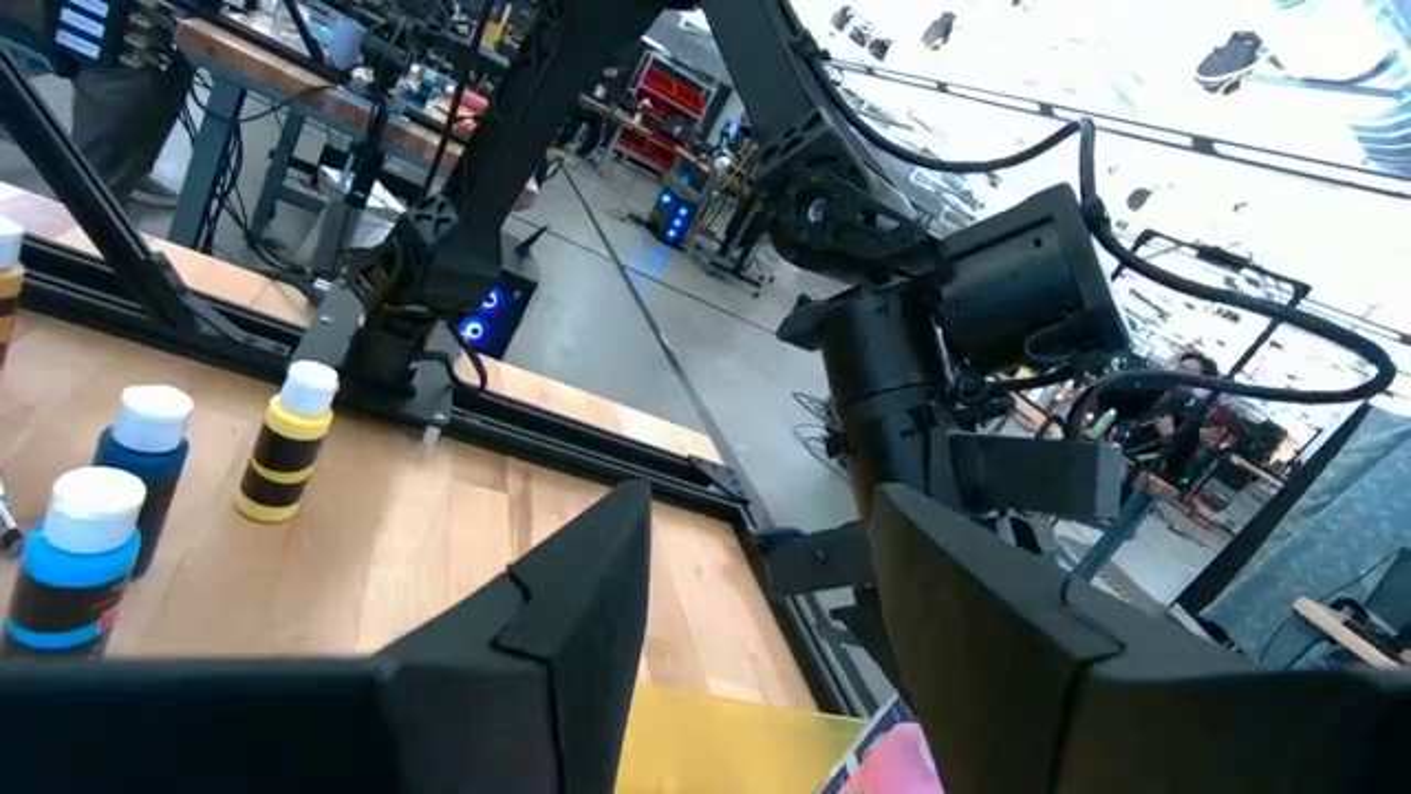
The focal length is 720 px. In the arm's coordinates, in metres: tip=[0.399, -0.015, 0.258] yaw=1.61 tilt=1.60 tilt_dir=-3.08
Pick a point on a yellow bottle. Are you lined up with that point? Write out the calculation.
Yellow bottle: at (300, 406)
Spot straight below the gripper: below the picture
Offset right in the picture: about -0.175 m
Offset up in the picture: about 0.282 m
Picture right, in the arm's axes = (cos(yaw), sin(yaw)) = (cos(1.61), sin(1.61)) = (-0.039, 0.999)
Picture up, in the arm's axes = (-sin(yaw), cos(yaw)) = (-0.999, -0.039)
Move = offset right * picture right + offset up * picture up = -0.175 * (-0.039, 0.999) + 0.282 * (-0.999, -0.039) = (-0.275, -0.186) m
Target = tip + move = (0.399, -0.015) + (-0.275, -0.186) = (0.124, -0.201) m
Distance to move = sqrt((-0.275)^2 + (-0.186)^2) = 0.332 m
Lined up (within 0.02 m)? 0.332 >= 0.02, so no
